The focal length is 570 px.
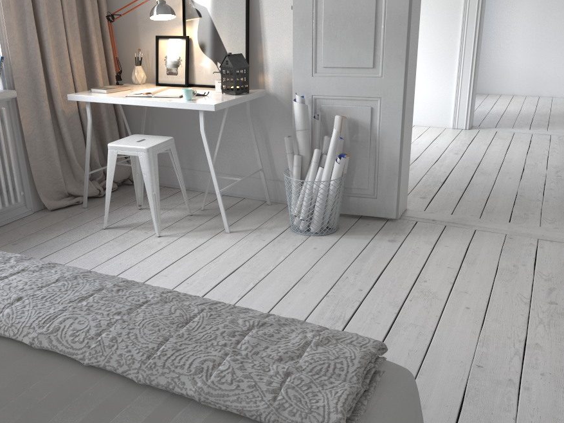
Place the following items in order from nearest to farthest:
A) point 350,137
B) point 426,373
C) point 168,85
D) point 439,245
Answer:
1. point 426,373
2. point 439,245
3. point 350,137
4. point 168,85

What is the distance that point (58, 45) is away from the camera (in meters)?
3.68

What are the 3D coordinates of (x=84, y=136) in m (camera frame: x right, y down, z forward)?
(-1.38, -0.52, 3.97)

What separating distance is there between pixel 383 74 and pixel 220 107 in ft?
3.15

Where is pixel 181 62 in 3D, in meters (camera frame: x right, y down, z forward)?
(-0.68, -1.00, 3.83)

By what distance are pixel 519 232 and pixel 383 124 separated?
3.38ft

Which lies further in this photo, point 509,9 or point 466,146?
point 509,9

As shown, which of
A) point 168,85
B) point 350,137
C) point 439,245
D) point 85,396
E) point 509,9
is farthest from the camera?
point 509,9

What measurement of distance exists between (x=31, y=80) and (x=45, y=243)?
106 cm

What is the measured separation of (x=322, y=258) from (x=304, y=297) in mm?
453

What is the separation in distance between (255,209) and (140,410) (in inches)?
110

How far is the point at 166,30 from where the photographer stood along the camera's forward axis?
12.9 feet

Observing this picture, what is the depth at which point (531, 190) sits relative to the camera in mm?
4171

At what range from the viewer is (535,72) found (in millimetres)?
8269

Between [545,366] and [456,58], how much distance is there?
4548mm

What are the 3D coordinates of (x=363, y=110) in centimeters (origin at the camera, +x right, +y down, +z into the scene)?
(48, -60, 342)

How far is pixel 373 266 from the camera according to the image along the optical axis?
2.99m

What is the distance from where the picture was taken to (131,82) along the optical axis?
4131mm

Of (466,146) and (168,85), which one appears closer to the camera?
(168,85)

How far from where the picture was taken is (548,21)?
799 centimetres

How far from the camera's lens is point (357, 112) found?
3.43 m

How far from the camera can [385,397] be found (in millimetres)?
1174

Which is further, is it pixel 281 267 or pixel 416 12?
pixel 416 12
